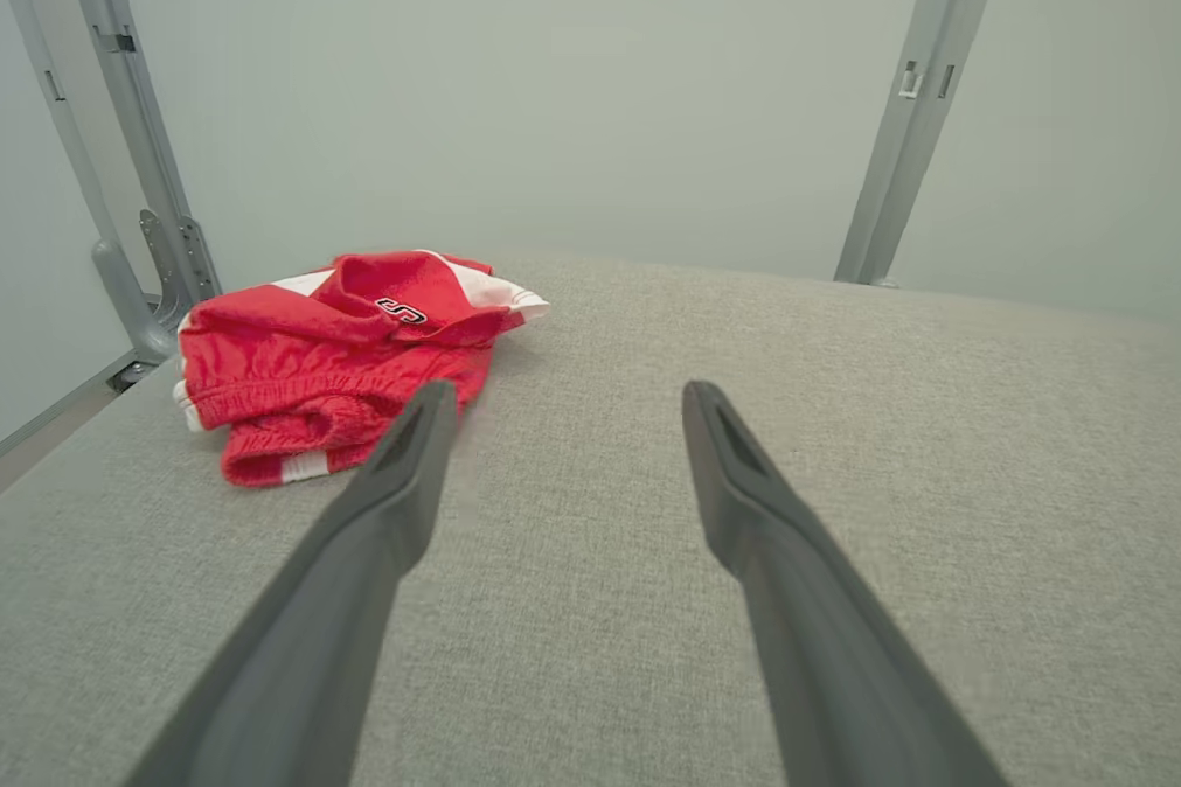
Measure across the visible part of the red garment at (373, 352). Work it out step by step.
True size ≈ 17.0 cm
Edges: (186, 413), (542, 299)
Apparent size = √((542 − 186)² + (413 − 299)²) = 374 px
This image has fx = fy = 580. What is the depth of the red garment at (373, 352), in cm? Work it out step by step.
Distance from the camera = focal length × true size / apparent size = 580 × 17.0 / 374 = 26.4 cm
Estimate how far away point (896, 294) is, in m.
0.411
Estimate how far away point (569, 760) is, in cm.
16.4
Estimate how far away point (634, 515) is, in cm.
23.1
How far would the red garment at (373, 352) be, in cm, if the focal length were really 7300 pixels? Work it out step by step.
Distance from the camera = focal length × true size / apparent size = 7300 × 17.0 / 374 = 331.8 cm
